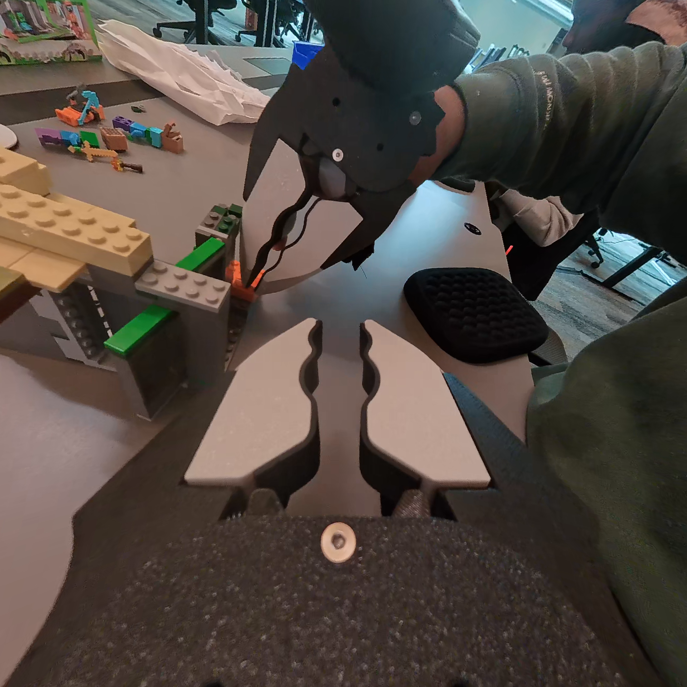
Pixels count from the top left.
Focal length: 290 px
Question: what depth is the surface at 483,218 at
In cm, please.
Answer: That's 57.0 cm.

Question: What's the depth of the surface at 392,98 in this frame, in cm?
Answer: Roughly 14.4 cm from the viewpoint.

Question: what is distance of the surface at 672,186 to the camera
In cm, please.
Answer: Depth: 22.7 cm.

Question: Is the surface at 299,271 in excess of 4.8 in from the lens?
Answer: Yep.

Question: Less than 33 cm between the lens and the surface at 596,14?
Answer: Nope.

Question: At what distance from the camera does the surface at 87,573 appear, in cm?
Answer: It's 4.8 cm away.

